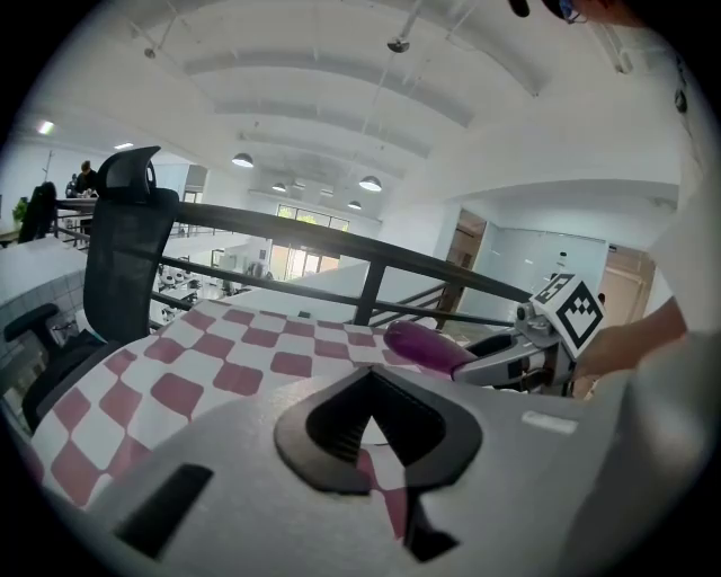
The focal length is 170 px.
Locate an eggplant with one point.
(427, 346)

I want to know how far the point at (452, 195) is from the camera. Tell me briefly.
Depth: 2.6m.

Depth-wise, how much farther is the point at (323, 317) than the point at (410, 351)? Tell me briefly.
1.8m.

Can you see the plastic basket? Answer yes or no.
no

